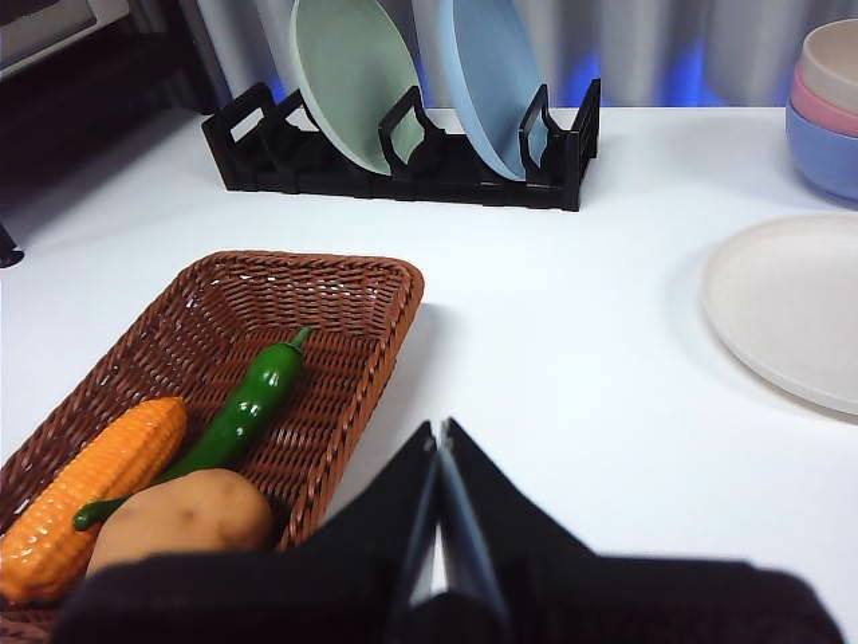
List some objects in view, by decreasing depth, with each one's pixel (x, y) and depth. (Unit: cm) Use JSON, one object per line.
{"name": "black dish rack", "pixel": [252, 142], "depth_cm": 69.5}
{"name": "green plate", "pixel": [351, 61], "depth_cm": 62.9}
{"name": "blue plate", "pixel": [492, 75], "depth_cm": 58.6}
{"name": "blue bowl", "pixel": [829, 158], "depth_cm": 48.8}
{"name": "pink bowl", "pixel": [811, 106], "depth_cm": 47.9}
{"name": "brown wicker basket", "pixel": [201, 334], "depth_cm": 45.9}
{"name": "white plate", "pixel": [782, 295], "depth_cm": 44.6}
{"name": "green chili pepper", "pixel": [248, 409], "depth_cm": 37.9}
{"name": "orange corn cob", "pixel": [42, 554], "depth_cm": 30.2}
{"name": "brown potato", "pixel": [203, 510], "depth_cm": 29.3}

